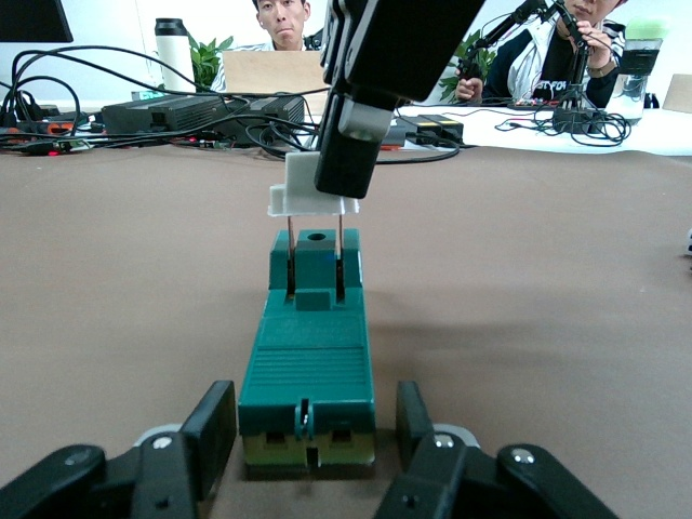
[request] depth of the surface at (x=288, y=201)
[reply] About 180 millimeters.
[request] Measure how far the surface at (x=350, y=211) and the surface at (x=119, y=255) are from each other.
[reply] About 196 millimeters.
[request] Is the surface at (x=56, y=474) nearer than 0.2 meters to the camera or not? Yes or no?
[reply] Yes.
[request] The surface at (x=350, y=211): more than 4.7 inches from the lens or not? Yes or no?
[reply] Yes.
